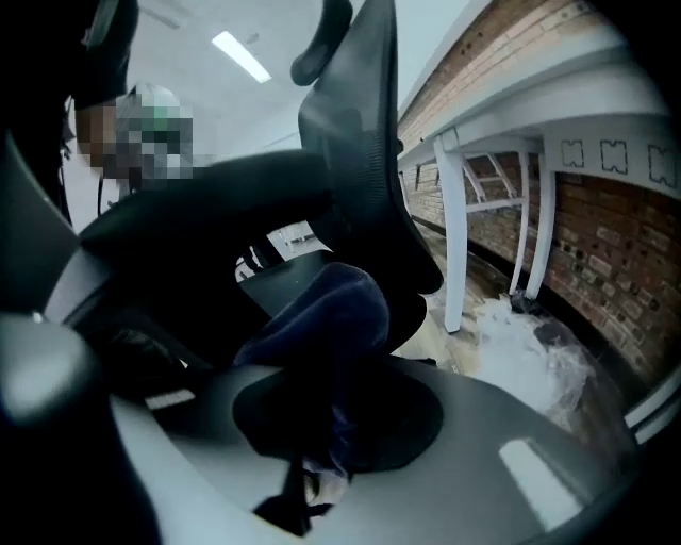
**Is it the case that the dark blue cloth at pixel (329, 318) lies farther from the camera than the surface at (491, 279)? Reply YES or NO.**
NO

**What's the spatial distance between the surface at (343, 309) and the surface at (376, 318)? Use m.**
The vector from the surface at (343, 309) to the surface at (376, 318) has a length of 0.021 m.

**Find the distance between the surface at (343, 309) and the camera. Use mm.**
The surface at (343, 309) sits 95 mm from the camera.

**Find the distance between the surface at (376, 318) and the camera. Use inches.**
Measured from the camera, the surface at (376, 318) is 3.8 in away.

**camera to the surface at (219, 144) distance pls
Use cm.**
The estimated depth of the surface at (219, 144) from the camera is 236.7 cm.

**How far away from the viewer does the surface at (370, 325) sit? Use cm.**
The depth of the surface at (370, 325) is 9.5 cm.

